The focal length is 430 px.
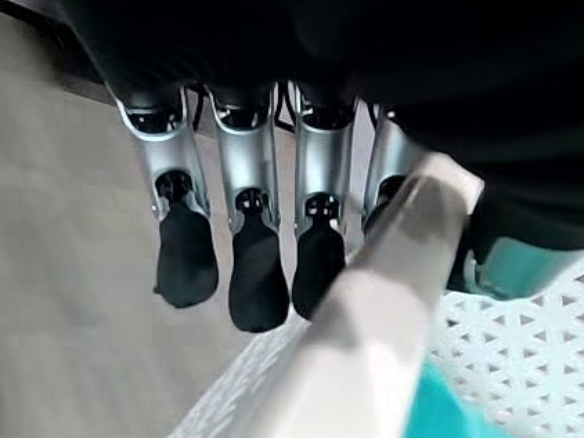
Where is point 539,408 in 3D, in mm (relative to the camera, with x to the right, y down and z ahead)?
(144, 110, 243)

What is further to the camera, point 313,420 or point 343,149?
point 343,149

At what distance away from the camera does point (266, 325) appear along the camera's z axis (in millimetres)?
121

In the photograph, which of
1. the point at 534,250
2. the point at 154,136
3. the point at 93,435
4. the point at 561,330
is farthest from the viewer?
the point at 93,435

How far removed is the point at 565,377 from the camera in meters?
0.229

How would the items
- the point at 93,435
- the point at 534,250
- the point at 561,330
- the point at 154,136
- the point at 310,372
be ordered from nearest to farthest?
the point at 310,372
the point at 534,250
the point at 154,136
the point at 561,330
the point at 93,435

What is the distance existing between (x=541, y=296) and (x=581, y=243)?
0.155 m

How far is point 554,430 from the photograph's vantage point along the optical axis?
24.2cm

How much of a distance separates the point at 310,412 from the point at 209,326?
872mm

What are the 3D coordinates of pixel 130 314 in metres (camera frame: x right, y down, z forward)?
(-0.308, 0.183, 0.816)

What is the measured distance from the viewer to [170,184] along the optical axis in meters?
0.129

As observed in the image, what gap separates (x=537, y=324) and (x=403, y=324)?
190mm

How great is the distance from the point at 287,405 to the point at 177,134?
0.273ft

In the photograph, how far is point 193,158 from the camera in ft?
0.433

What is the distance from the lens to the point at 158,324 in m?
0.836

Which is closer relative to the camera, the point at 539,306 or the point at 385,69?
the point at 385,69

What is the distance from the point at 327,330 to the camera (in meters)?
0.073

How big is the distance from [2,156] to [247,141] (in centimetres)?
97.4

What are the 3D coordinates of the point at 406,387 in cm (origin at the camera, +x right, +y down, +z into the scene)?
(1.9, 2.8, 7.0)

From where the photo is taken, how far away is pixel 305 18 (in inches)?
2.73

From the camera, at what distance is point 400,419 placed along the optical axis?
0.067 m

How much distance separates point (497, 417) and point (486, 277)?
20.8cm

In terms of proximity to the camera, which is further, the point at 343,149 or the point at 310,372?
the point at 343,149
